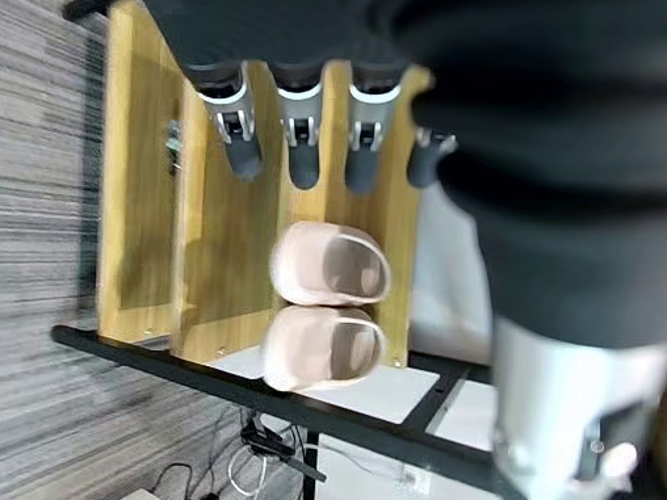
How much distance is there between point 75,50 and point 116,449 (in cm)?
65.1

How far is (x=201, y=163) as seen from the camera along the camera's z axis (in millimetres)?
580

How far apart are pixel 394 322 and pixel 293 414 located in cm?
24.0

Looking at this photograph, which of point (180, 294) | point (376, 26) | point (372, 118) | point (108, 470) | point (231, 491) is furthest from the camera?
point (231, 491)

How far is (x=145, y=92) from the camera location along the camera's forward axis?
26.45 inches

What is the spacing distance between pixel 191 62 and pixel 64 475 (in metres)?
0.800

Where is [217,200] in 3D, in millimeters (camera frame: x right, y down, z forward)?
(-166, -72, 601)

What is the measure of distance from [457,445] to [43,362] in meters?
0.603

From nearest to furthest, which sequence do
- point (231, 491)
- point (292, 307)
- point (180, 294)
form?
point (292, 307) → point (180, 294) → point (231, 491)

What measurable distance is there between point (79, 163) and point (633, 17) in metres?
0.745

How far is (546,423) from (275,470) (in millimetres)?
1201

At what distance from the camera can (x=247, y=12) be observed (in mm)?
70

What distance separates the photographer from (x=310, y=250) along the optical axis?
0.446m

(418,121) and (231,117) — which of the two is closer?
(418,121)

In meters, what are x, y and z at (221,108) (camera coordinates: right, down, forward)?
(-0.037, -0.047, 0.138)

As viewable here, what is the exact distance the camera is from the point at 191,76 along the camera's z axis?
4.37 inches

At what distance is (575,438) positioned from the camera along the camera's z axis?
7.4cm

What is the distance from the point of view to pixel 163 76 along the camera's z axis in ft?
2.268

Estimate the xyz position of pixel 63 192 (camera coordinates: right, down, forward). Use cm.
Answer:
(-39.9, -8.6, 63.5)

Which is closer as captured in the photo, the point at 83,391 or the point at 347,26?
the point at 347,26

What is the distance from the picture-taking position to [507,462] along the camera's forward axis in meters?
0.089

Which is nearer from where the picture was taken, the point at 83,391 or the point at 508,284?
the point at 508,284

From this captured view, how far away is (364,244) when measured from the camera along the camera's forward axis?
0.515 metres
